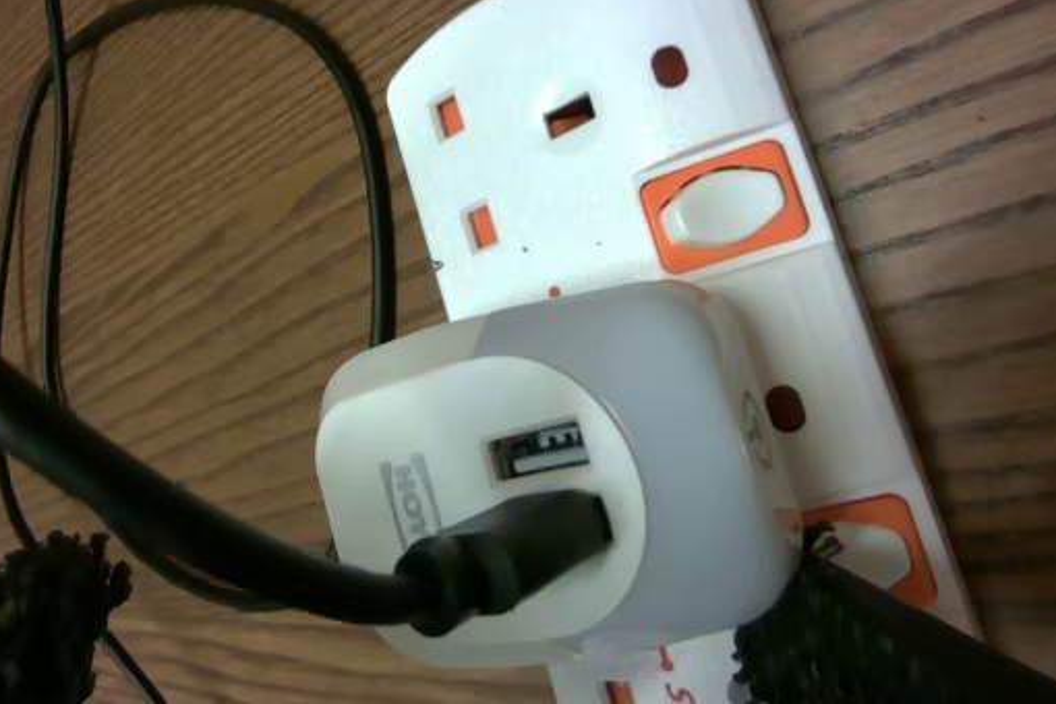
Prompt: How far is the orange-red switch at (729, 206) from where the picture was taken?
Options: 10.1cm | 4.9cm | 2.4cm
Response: 10.1cm

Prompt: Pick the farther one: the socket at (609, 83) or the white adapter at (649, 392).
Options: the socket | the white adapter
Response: the socket

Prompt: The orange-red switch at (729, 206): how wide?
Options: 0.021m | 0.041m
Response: 0.021m

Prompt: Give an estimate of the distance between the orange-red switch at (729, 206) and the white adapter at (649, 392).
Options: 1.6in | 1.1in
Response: 1.6in

